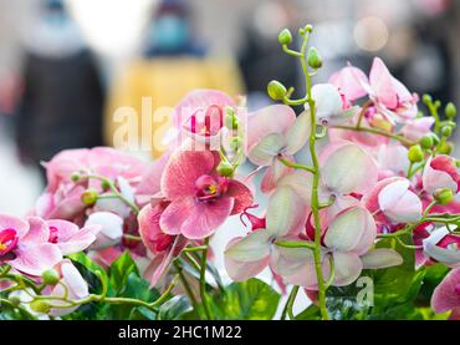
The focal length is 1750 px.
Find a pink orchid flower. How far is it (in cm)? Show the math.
Location: (337, 248)
Opposite edges: (275, 270), (374, 239)
Size in the image = sqrt((374 - 275)^2 + (270 - 239)^2) = 104 px
Physical size: about 10.8 cm
Depth = focal length * physical size / size in the image = 1750 * 10.8 / 104 = 181.7 cm
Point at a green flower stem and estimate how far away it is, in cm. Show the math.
Location: (313, 182)
Opposite edges: (306, 30), (323, 319)
Size in the image = sqrt((323 - 306)^2 + (319 - 30)^2) = 289 px
Physical size: about 29.2 cm
Depth = focal length * physical size / size in the image = 1750 * 29.2 / 289 = 176.8 cm
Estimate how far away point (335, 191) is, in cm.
180.5
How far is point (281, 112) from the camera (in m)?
1.815
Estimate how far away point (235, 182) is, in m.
1.815
